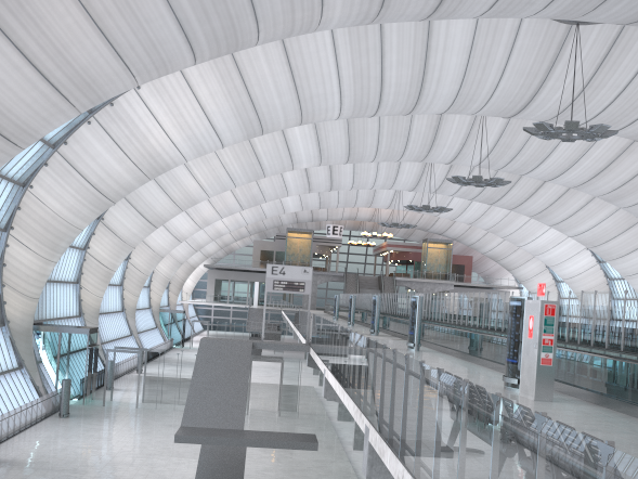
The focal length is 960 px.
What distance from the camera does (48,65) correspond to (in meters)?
27.6

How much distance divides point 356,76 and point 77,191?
1415 cm

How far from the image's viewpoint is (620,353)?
19823 millimetres

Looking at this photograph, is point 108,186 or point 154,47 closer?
point 154,47

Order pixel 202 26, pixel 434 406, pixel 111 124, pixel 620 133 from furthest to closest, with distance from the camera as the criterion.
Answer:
pixel 620 133
pixel 111 124
pixel 202 26
pixel 434 406

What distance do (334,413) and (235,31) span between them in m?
30.5

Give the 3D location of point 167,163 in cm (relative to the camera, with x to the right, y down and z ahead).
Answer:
(-749, -376, 4806)

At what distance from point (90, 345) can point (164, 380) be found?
14.6ft

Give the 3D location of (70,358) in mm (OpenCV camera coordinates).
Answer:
(-13181, 6324, 51268)

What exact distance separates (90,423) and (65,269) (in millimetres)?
17136

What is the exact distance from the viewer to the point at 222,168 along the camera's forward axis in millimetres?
63831

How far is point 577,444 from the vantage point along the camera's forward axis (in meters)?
4.23

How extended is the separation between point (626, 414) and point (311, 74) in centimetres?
3111

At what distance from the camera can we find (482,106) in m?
49.5

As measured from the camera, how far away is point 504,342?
24660 millimetres

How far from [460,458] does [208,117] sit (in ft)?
131

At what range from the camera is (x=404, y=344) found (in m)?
37.5

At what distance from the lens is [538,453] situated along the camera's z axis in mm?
4815

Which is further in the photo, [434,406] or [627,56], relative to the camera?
[627,56]

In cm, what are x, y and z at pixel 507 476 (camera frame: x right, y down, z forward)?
(107, 135, 539)

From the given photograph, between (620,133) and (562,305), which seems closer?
(562,305)

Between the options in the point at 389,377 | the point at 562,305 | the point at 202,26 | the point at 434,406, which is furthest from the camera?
the point at 202,26

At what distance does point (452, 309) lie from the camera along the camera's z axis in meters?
40.0
